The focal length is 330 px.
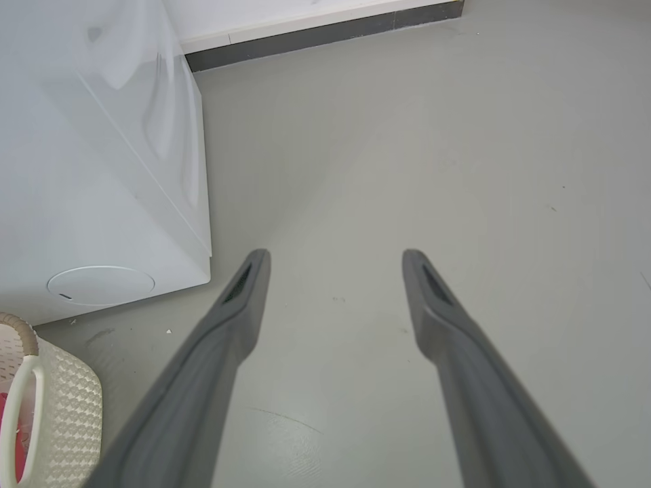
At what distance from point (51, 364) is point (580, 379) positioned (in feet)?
1.971

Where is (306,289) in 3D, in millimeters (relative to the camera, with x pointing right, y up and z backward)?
(-28, -66, -494)

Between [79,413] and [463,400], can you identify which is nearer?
[463,400]

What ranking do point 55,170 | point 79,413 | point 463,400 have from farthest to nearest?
point 79,413 → point 55,170 → point 463,400

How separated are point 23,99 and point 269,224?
1.211ft

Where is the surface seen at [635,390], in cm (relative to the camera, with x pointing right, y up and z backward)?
(37.9, -18.0, -39.1)

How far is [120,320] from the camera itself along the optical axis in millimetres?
488

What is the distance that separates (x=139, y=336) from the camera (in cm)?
47.4

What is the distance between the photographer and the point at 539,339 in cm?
43.2

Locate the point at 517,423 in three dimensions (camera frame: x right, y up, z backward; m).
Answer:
(0.035, -0.033, -0.060)

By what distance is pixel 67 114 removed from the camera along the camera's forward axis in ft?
0.756

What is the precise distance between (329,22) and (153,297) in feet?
2.320

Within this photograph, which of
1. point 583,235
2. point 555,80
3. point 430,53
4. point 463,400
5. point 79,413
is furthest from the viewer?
point 430,53

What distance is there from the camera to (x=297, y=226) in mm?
552

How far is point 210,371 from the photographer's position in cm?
7.0

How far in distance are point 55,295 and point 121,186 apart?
219 mm

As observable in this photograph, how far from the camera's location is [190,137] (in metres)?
0.570

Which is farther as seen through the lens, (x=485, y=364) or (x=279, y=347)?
(x=279, y=347)

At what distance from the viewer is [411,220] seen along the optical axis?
0.540 meters

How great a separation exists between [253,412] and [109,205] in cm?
29.0

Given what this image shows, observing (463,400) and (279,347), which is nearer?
(463,400)

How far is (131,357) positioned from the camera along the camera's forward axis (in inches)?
18.13
